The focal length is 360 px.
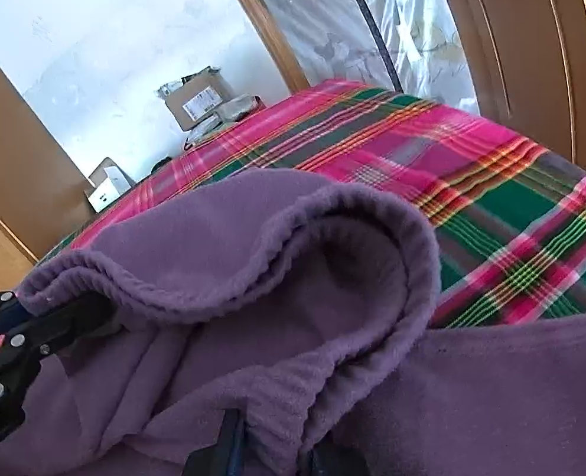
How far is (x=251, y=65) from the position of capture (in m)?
1.257

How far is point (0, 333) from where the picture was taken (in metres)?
0.134

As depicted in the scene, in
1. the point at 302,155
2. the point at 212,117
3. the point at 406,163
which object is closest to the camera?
the point at 406,163

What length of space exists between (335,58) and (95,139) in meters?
1.085

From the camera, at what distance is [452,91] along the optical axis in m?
1.581

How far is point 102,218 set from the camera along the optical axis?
519 mm

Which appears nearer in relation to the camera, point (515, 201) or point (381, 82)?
point (515, 201)

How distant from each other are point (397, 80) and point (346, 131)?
1451 millimetres

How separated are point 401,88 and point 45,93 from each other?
61.64 inches

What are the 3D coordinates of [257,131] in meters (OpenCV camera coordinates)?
(-0.044, -0.140, 0.460)

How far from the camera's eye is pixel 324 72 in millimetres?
1530

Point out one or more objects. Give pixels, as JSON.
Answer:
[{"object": "ribbed elastic waistband", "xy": [419, 278]}]

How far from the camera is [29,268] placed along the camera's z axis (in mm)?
1015

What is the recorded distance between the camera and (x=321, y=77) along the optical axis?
1539 millimetres

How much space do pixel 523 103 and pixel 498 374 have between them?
1302 mm

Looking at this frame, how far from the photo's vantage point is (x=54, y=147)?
1.300 m

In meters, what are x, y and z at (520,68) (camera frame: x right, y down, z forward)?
(0.746, -0.619, 0.951)
